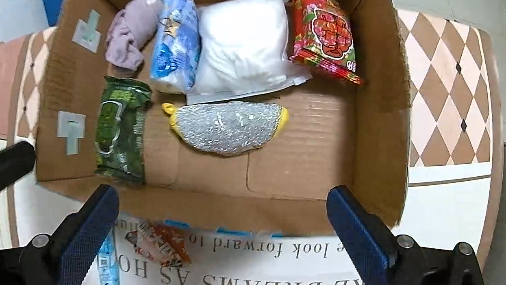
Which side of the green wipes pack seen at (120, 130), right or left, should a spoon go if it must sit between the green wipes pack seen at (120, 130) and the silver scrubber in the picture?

right

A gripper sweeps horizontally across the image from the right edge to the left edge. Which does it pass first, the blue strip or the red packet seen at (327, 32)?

the red packet

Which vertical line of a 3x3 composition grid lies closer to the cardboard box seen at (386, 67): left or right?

right

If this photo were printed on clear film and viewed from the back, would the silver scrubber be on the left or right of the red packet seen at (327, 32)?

right

